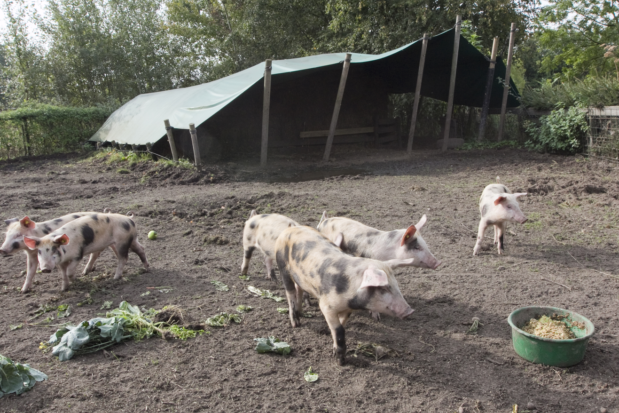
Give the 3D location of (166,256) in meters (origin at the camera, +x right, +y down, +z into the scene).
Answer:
(-1.83, 0.64, 6.12)

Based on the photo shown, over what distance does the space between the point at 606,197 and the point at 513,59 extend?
18647mm

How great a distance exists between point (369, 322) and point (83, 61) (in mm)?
26000

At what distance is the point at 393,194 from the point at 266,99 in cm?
452

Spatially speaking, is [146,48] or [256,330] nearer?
[256,330]

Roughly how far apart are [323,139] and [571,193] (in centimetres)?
968

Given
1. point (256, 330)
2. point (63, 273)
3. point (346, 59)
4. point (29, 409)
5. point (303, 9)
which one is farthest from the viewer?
point (303, 9)

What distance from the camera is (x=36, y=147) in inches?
696

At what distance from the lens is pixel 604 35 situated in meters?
24.8

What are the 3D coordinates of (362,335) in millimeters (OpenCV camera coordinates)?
(456, 1102, 4079)

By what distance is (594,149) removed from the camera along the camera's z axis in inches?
474

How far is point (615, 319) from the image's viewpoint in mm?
4104

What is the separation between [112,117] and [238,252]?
15163 millimetres

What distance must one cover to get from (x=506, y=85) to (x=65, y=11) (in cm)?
2258

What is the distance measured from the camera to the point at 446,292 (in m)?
4.85

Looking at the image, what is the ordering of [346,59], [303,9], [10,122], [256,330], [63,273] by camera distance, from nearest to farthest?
[256,330] → [63,273] → [346,59] → [10,122] → [303,9]

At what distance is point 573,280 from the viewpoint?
4988 mm

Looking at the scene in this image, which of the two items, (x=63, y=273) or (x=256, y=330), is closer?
(x=256, y=330)

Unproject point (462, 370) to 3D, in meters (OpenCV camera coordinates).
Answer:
(1.12, 1.20, 3.47)

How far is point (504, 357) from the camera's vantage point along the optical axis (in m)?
3.62

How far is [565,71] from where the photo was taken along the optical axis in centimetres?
2779

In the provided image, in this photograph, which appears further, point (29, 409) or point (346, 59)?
point (346, 59)

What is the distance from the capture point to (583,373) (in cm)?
336
